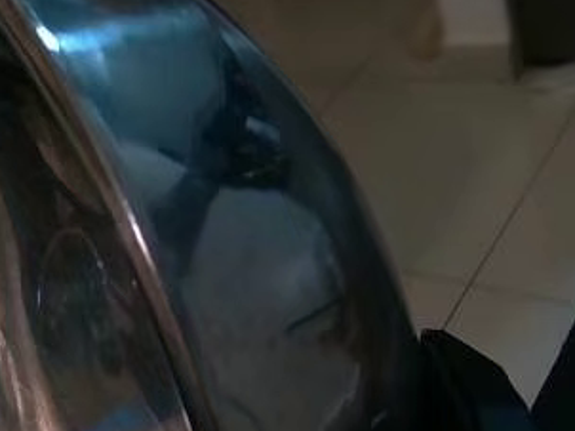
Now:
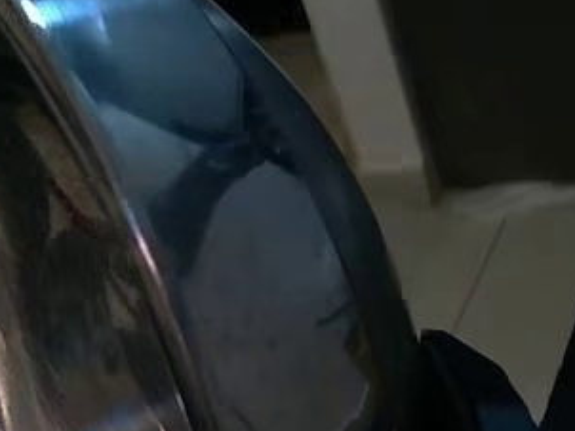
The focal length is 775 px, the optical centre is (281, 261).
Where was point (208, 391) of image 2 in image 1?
on the gripper
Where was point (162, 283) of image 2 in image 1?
on the gripper
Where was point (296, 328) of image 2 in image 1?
on the gripper
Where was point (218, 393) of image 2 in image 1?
on the gripper
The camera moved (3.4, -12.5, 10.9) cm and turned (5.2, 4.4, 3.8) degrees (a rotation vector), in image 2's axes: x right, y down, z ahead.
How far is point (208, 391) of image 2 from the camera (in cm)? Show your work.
Same point in image 1: it moves with the camera, so can't triangulate
Estimated depth ≈ 6.1 cm
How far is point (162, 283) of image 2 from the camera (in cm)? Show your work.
Same point in image 1: it moves with the camera, so can't triangulate
Estimated depth ≈ 6.0 cm
